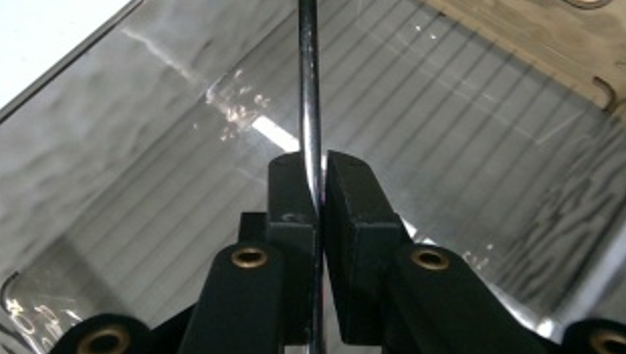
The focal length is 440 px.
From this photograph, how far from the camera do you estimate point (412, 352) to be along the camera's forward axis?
0.210ft

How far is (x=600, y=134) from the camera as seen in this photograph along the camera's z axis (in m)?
0.207

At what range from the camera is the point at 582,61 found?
0.686ft

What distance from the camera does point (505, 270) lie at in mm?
188

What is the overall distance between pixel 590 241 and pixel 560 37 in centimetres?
9.1

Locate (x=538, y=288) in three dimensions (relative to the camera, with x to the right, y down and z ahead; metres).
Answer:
(0.089, 0.044, 0.186)

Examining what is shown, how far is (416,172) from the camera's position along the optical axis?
7.88 inches

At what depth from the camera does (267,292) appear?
0.061m

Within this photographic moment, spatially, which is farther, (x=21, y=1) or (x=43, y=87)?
(x=21, y=1)

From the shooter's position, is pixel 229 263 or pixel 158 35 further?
pixel 158 35

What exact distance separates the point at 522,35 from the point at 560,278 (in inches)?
4.43

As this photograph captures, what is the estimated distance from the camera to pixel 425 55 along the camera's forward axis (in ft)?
0.718

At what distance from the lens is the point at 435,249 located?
0.073 metres

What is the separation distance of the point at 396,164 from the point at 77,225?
146mm

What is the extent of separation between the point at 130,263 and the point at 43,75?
8.9 cm

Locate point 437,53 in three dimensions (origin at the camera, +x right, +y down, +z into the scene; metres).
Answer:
(0.060, -0.061, 0.219)

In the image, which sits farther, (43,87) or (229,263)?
(43,87)

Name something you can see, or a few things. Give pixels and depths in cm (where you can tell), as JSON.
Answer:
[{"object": "thin metal chopstick", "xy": [309, 53]}, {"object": "bin", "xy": [45, 162], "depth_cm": 15.4}]
